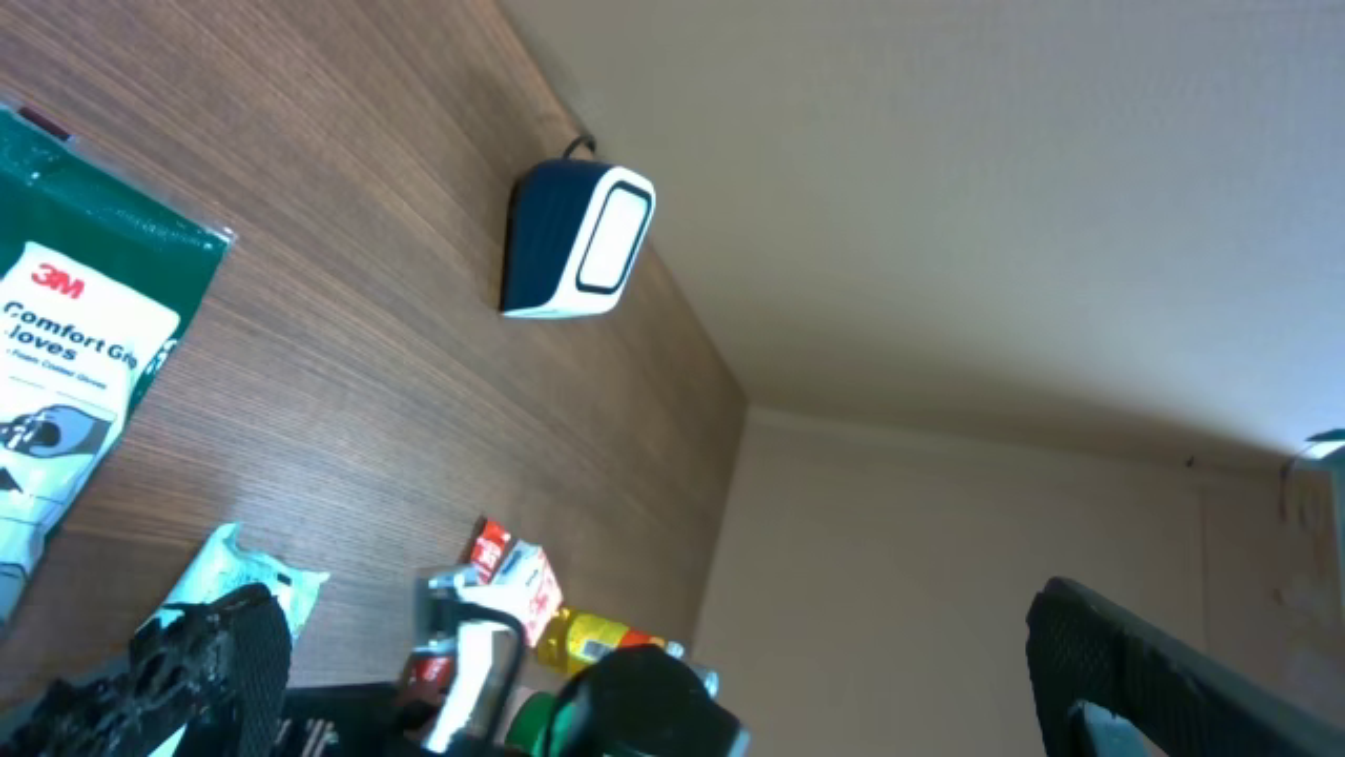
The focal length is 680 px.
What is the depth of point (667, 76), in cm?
49.8
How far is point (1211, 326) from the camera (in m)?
0.600
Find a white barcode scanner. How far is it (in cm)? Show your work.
Location: (581, 202)
Edge pixels: (510, 222), (644, 235)
Size in pixels = sqrt((644 - 510)^2 + (235 - 222)^2) = 135 px
Actual size ≈ 10.1 cm
Distance from the camera = focal length * actual size / size in pixels = 680 * 10.1 / 135 = 50.9 cm
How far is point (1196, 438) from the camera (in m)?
0.813
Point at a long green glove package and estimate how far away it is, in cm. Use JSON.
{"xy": [110, 261], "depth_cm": 26.4}
